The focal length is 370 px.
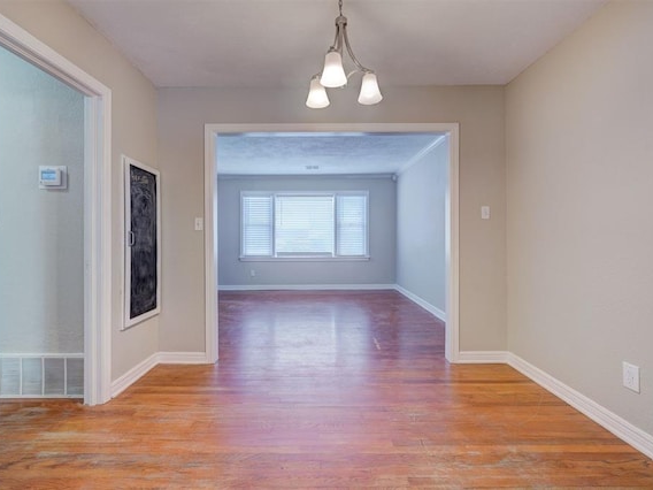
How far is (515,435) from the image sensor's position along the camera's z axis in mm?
2103

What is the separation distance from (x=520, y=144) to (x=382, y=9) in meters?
1.65

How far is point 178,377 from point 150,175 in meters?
1.66

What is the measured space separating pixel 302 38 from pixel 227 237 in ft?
20.0

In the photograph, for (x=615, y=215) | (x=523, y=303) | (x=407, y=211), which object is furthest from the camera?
(x=407, y=211)

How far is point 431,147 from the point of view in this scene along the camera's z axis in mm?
5582

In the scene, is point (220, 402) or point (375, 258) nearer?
point (220, 402)

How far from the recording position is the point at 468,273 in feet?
10.9

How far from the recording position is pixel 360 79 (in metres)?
3.11

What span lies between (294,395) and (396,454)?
92 cm

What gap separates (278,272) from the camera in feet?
26.7

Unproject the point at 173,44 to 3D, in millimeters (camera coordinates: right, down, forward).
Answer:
(-1062, -1386, 2539)

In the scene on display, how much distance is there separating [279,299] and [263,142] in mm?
2935

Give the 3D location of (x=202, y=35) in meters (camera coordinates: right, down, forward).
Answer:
(-0.82, -1.39, 2.43)

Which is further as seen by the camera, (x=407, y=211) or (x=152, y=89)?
(x=407, y=211)

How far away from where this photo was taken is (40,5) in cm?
189

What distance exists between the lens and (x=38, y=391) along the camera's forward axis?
8.22 feet

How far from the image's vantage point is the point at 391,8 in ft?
7.20

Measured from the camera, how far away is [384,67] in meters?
2.92

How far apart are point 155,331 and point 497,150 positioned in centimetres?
340

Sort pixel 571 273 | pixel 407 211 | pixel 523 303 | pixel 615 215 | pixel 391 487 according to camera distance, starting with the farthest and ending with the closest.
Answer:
pixel 407 211
pixel 523 303
pixel 571 273
pixel 615 215
pixel 391 487

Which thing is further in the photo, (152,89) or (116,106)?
(152,89)

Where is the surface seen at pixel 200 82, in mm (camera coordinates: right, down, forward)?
(-1077, -1389, 3144)
